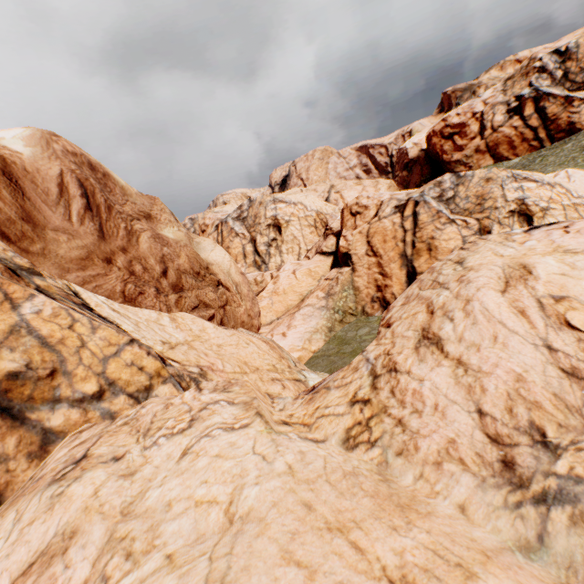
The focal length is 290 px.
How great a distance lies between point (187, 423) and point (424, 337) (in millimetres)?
3200

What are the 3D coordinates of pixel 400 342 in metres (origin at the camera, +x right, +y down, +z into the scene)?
(1.48, 0.69, 4.00)

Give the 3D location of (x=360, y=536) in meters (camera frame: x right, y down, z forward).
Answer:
(0.51, 1.81, 2.16)

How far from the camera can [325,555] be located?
81.1 inches

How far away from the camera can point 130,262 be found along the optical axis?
11094 millimetres

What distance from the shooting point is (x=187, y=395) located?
4168 mm

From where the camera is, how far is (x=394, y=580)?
185 cm

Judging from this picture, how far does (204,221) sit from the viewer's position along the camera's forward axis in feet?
159

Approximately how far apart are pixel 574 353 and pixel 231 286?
53.0 feet

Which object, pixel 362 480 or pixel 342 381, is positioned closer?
pixel 362 480

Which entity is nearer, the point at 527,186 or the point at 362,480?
the point at 362,480

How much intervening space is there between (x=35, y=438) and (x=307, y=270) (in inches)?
849

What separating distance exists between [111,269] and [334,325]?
1388 centimetres

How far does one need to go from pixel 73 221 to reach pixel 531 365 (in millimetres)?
12327

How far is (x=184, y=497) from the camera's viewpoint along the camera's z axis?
9.15ft

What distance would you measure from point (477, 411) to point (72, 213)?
39.9 ft

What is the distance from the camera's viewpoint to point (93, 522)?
278 centimetres

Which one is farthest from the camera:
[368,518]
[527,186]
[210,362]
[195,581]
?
[527,186]

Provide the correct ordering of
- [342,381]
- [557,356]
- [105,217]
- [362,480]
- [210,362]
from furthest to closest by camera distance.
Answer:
[105,217] > [210,362] > [342,381] > [557,356] > [362,480]

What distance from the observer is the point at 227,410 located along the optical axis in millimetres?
3721

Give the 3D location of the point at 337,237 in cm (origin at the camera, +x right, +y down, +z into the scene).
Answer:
(411, -494, 2658)

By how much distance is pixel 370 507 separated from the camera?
2414 millimetres

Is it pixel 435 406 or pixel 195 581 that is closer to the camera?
pixel 195 581
